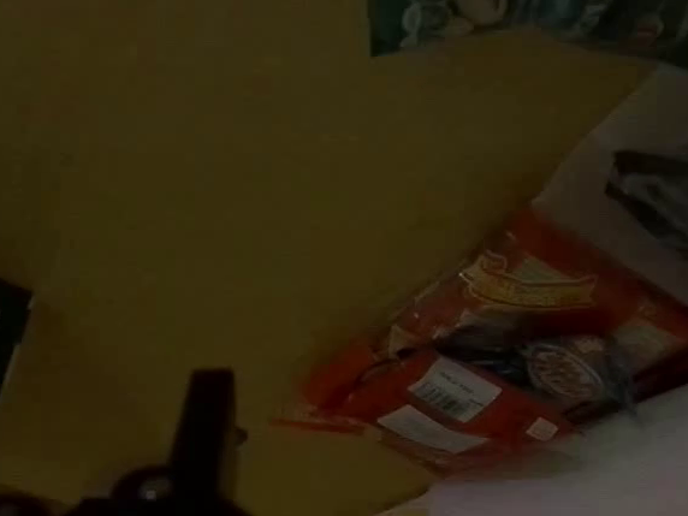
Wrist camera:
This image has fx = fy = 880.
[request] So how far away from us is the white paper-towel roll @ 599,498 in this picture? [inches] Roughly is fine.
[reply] 20 inches
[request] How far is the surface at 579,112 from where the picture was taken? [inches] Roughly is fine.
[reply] 15 inches
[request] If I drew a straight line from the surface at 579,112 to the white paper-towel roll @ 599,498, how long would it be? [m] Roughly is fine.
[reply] 0.24 metres
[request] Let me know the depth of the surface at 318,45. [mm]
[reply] 360 millimetres
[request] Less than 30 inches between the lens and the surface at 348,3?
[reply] Yes
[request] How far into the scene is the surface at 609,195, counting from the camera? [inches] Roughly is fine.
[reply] 15 inches
